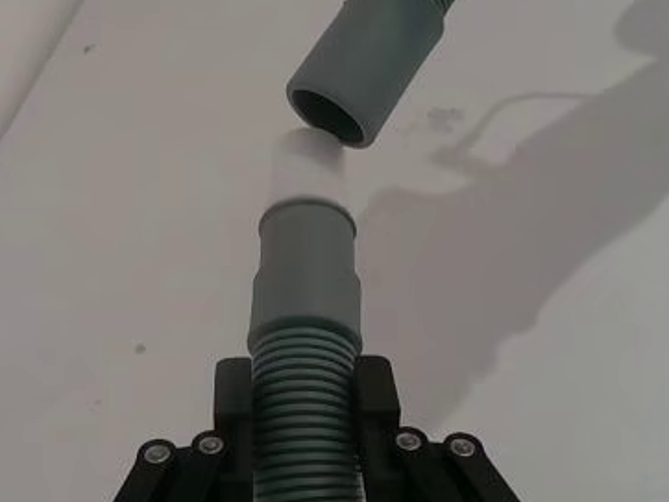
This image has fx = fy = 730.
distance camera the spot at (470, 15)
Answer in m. 0.434 m
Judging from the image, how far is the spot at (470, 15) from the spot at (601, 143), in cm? 12.3 cm
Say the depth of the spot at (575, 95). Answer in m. 0.380 m
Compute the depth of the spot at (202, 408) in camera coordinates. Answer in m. 0.288 m
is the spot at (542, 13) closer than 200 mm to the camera no
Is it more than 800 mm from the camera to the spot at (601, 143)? no
